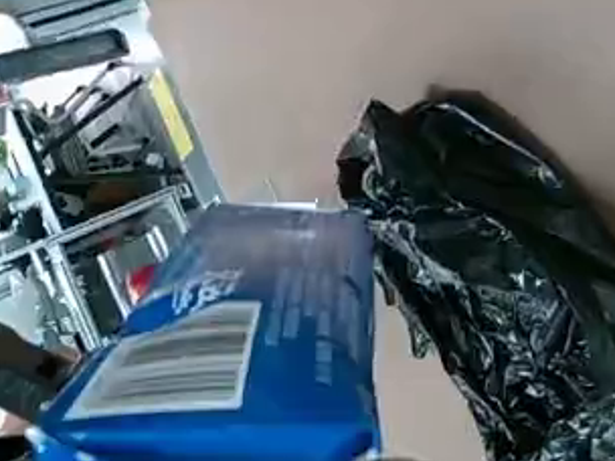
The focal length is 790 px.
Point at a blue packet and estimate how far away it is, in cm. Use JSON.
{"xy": [199, 451], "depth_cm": 9.8}
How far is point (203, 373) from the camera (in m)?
0.112
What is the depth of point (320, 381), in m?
0.112
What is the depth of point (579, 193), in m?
0.558
